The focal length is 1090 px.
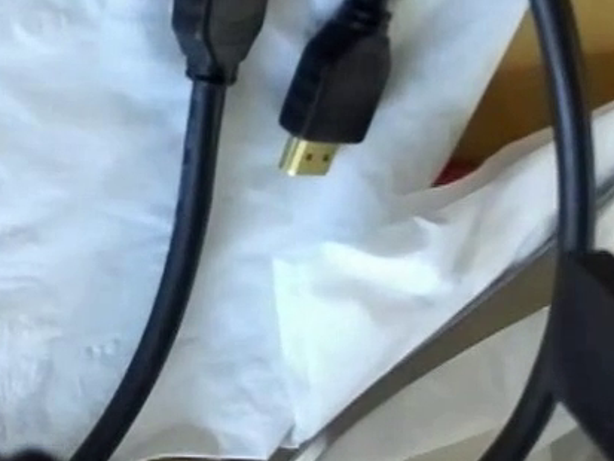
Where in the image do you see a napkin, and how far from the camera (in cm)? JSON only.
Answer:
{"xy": [24, 207], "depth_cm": 23.5}

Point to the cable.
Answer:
[198,195]

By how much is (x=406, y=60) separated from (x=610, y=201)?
0.08 meters

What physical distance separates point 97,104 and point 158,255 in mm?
41

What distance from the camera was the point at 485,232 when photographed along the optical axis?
259 millimetres

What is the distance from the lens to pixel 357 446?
0.946 feet

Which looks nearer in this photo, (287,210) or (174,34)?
(174,34)

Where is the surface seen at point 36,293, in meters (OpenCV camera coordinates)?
(-0.062, 0.015, 0.246)

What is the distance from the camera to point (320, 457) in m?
0.29

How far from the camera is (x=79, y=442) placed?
0.885 ft

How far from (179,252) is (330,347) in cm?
4.2

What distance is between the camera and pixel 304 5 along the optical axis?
0.24 meters

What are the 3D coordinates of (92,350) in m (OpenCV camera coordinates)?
(-0.051, 0.029, 0.258)

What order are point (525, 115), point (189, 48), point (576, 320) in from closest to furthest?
point (576, 320) → point (189, 48) → point (525, 115)

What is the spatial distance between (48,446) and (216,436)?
42mm

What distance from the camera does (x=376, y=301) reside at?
10.03 inches

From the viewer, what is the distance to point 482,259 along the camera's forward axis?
10.38 inches

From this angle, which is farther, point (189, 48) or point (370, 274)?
point (370, 274)

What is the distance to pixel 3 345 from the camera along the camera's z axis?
248 mm
